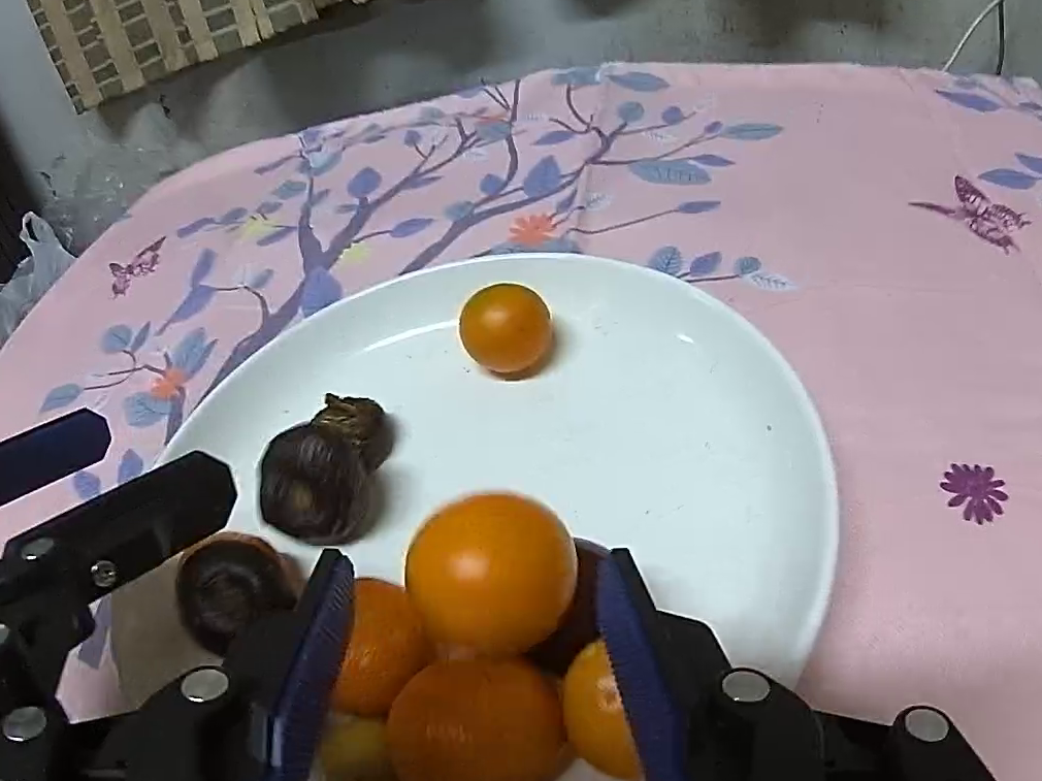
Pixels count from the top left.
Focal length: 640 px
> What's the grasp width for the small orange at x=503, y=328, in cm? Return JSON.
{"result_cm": 3.9}
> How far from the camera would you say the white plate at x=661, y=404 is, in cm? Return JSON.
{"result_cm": 23.5}
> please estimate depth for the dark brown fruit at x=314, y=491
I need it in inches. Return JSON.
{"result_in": 8.8}
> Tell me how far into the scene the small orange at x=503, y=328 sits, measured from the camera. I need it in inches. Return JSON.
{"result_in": 10.0}
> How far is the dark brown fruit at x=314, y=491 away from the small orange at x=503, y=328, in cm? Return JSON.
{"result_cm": 9.8}
